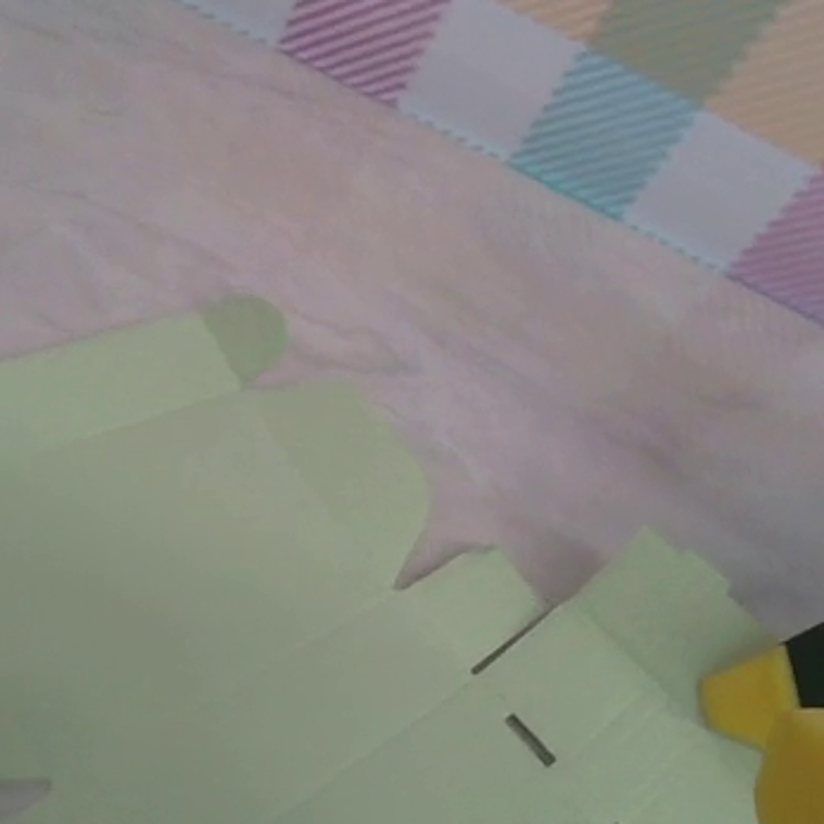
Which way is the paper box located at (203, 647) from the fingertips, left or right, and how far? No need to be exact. Around 0.03 m to the left.
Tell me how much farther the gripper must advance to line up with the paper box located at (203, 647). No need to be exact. 0.17 m or so.
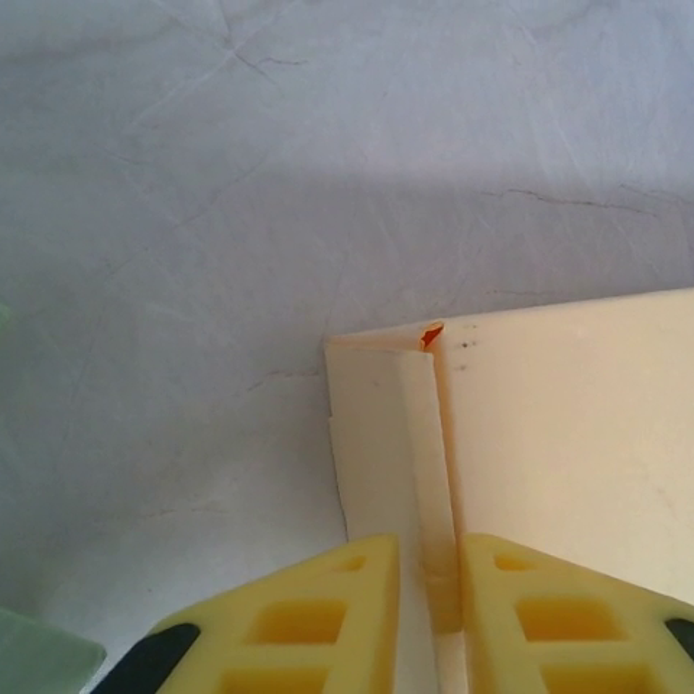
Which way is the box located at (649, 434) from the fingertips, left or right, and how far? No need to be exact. Around 0.05 m to the right.
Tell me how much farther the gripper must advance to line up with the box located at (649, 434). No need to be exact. 0.03 m or so.
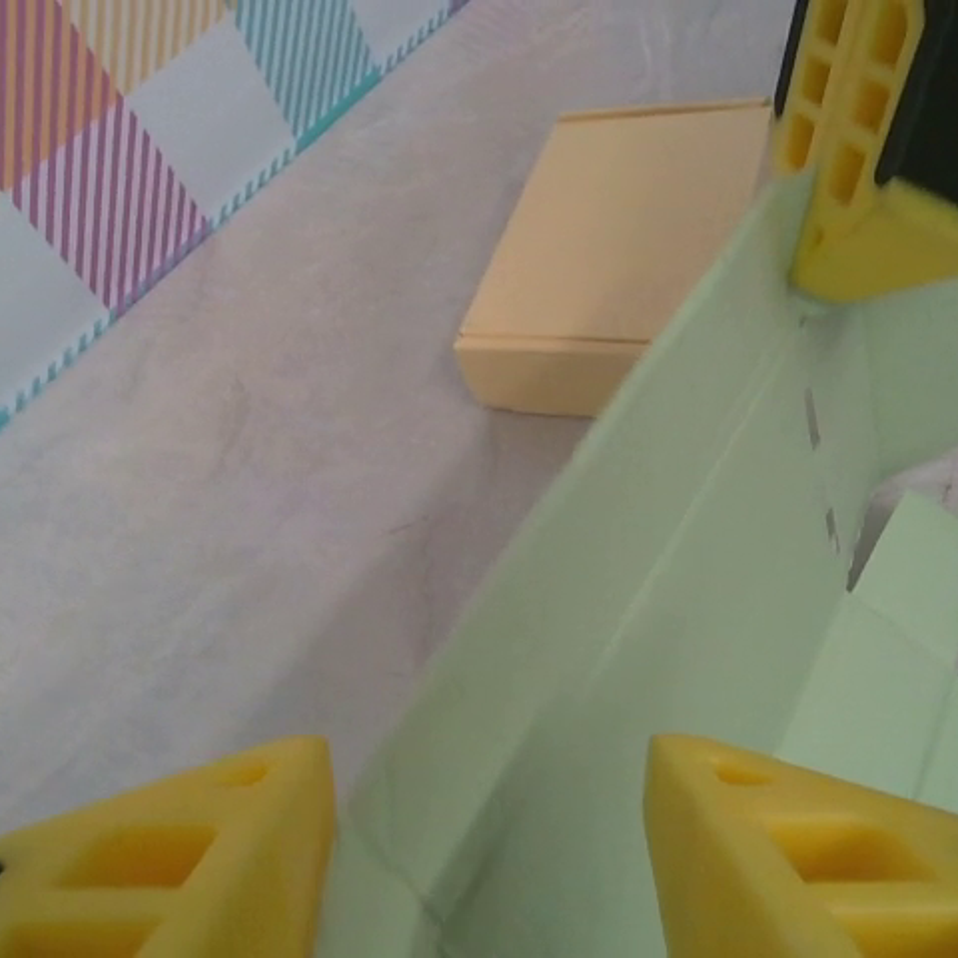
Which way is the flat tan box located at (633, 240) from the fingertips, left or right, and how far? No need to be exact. Around 0.06 m to the right.
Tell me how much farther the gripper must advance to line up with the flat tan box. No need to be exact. 0.26 m or so.
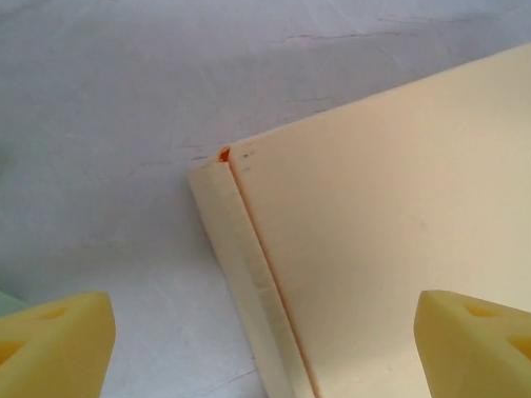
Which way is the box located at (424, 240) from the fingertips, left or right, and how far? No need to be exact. Around 0.05 m to the right.
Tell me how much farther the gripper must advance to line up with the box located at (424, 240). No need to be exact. 0.04 m or so.
